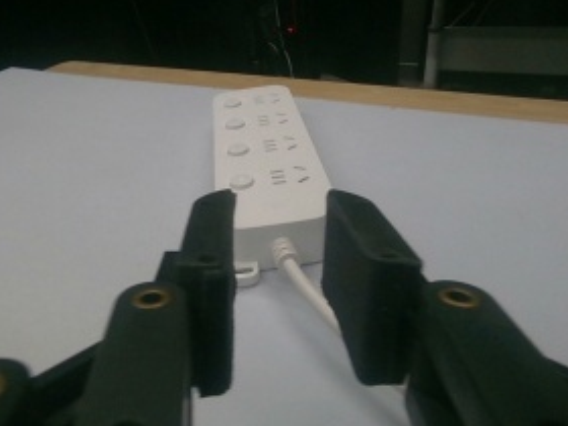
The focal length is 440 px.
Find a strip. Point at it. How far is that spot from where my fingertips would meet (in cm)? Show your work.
Where the fingertips would meet: at (267, 232), depth ≈ 11.2 cm
Strip: at (264, 163), depth ≈ 28.3 cm
Ahead = object depth - fingertip depth = 28.3 - 11.2 = 17.1 cm
Right of the fingertips ≈ 1.2 cm
Down from the fingertips ≈ -3.2 cm
Straight-line distance = sqrt(ahead^2 + right^2 + down^2) = sqrt(17.1^2 + 1.2^2 + (-3.2)^2) = 17.4 cm
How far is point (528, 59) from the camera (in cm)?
149.2
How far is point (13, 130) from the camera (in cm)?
47.4
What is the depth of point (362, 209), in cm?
9.5
